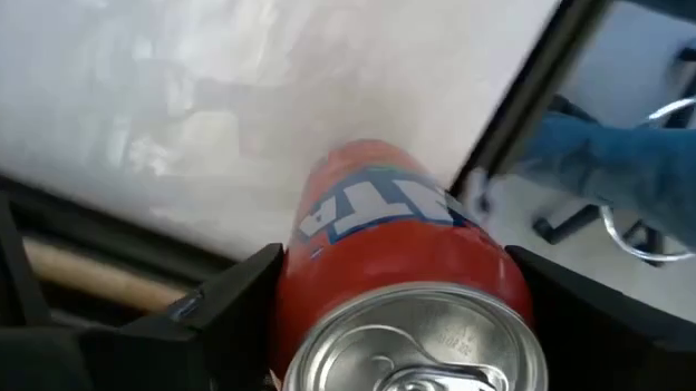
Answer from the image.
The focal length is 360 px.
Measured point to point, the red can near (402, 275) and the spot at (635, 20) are 104 cm apart.
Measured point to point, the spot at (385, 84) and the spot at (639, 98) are 97 cm apart.
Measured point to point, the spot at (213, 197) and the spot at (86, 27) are 10 cm apart.
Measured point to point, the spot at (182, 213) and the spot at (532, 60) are 21 cm apart.
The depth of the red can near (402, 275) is 7 cm.
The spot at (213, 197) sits 20 cm from the camera.
